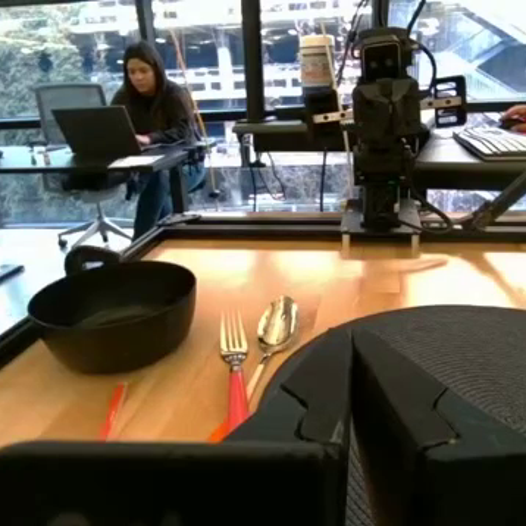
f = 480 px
how far to strafe and how far to raise or lower to aim at the red handle at (237, 384)
[cm] Answer: Left by 6.4 cm and down by 18.1 cm.
Can you tell how far the red-handled fork at (232, 343) is from the camera? [cm] Answer: 48.4 cm.
How far does the hand have to reach forward to get level with the red handle at (237, 384)? [cm] Answer: 25.9 cm.
Tell me how much farther the gripper must advance to line up with the black bowl at (103, 332). [cm] Answer: 27.5 cm.
Left or right of the gripper: the silver spoon at (279, 318)? Answer: Left.
Estimate how far the red-handled fork at (232, 343) sits to the left or right of the gripper tips. [cm] Answer: Left by 7.8 cm.
